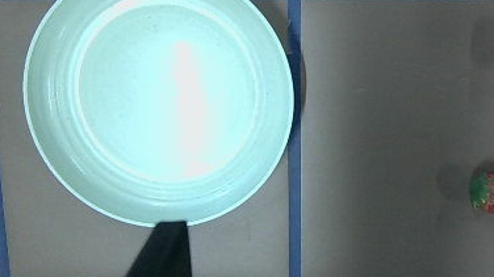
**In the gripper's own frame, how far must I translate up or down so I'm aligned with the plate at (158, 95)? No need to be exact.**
Down 0.03 meters

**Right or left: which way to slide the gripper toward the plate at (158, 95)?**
Left

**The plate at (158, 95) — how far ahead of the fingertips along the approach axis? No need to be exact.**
0.30 meters

